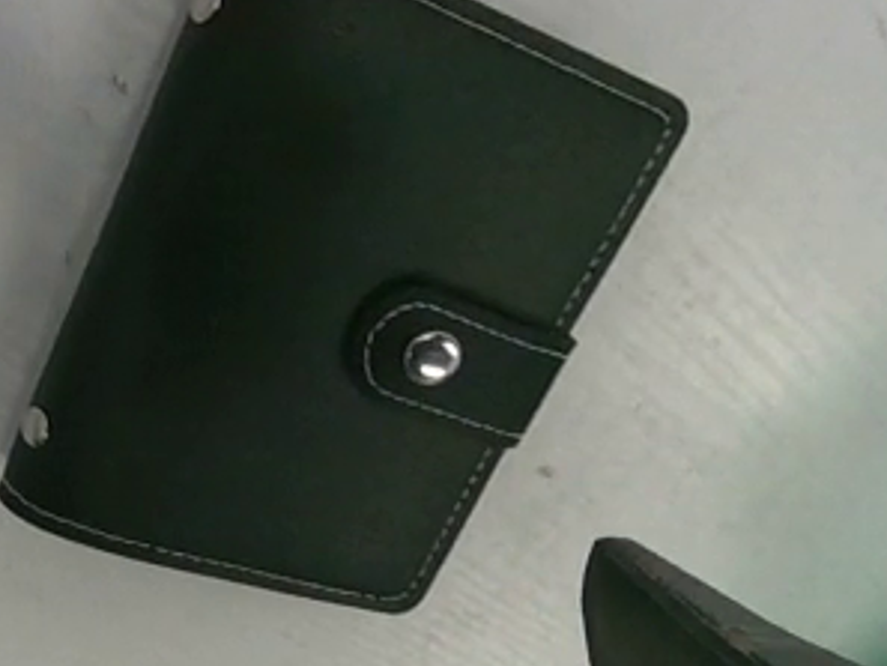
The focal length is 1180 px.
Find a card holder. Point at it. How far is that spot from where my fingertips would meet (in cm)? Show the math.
Where the fingertips would meet: at (264, 558), depth ≈ 14.9 cm
Card holder: at (386, 186), depth ≈ 18.0 cm
Ahead = object depth - fingertip depth = 18.0 - 14.9 = 3.1 cm
Right of the fingertips ≈ 1.8 cm
Down from the fingertips ≈ -5.3 cm
Distance = √(ahead² + right² + down²) = √(3.1² + 1.8² + (-5.3)²) = 6.4 cm
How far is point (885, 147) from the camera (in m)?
0.22
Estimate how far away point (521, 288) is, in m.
0.19
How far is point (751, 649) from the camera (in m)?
0.10
